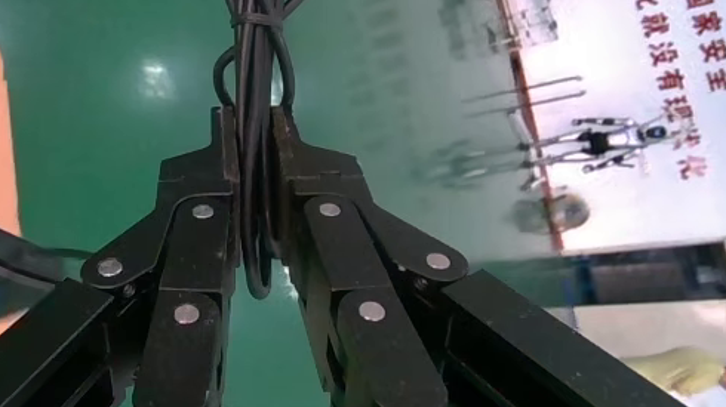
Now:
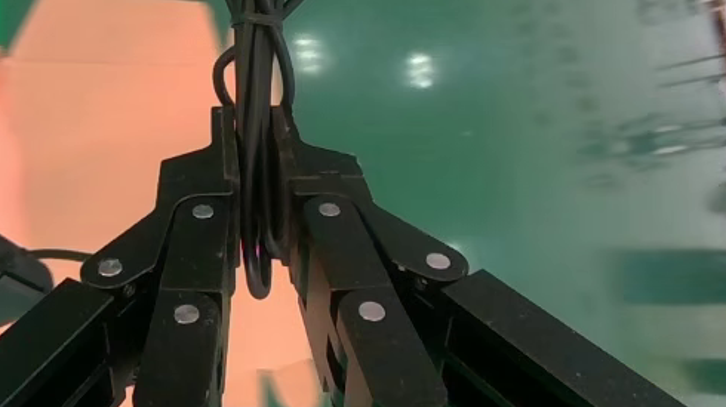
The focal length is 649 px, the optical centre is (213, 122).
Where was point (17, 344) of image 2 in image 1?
on the gripper
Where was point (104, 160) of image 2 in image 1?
out of view
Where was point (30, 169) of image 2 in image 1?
out of view
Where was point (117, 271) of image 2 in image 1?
on the gripper
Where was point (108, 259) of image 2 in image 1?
on the gripper
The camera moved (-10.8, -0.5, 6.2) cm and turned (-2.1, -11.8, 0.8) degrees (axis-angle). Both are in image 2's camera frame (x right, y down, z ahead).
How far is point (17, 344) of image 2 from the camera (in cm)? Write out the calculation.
Match in image 1: it moves with the camera, so can't triangulate
Estimated depth: about 8.6 cm
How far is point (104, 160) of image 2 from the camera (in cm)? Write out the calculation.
Match in image 1: out of view, so can't triangulate
Estimated depth: about 41.3 cm
